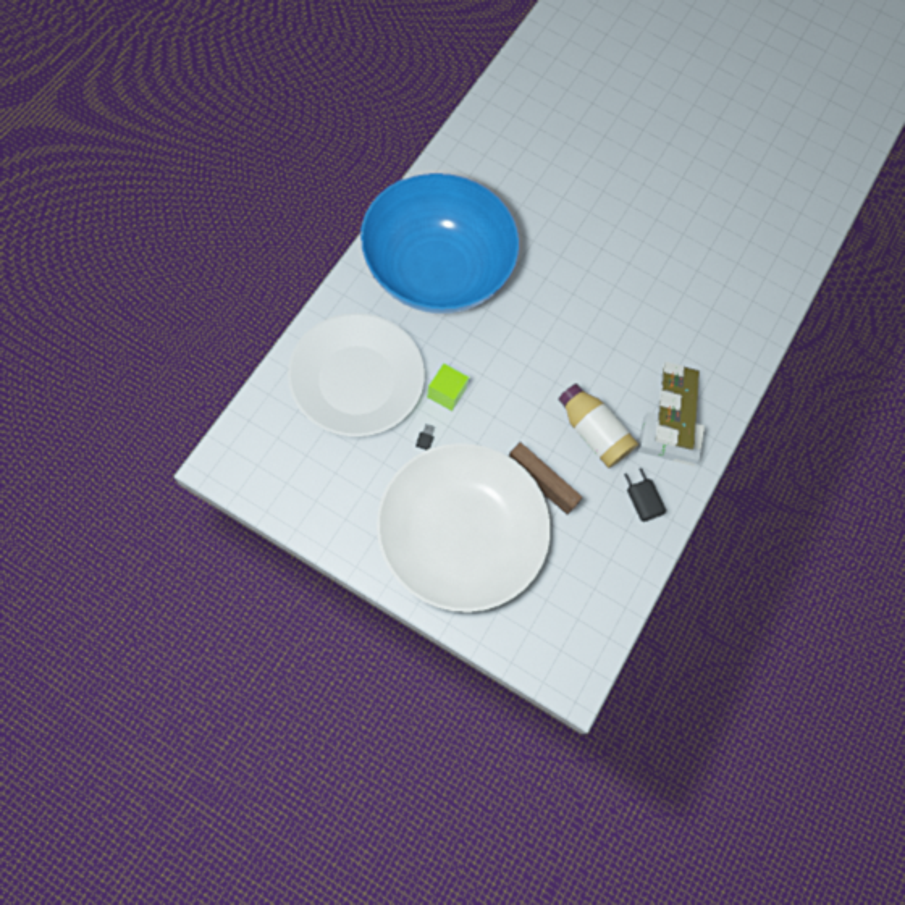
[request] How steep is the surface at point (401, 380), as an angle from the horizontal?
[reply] 28 degrees
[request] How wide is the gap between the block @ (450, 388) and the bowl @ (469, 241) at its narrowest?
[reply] 6cm
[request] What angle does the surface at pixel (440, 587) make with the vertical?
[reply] 57 degrees
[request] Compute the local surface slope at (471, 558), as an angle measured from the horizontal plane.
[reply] 0 degrees
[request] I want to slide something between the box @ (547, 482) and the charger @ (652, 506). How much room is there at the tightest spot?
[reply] 6cm
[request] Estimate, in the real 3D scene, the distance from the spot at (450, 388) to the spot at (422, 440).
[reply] 7cm
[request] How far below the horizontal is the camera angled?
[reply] 69 degrees
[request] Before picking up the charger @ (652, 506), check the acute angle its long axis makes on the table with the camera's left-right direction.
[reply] 69 degrees
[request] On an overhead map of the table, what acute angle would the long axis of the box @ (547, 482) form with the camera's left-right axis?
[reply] 43 degrees
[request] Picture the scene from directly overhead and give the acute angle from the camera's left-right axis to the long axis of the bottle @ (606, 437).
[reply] 52 degrees
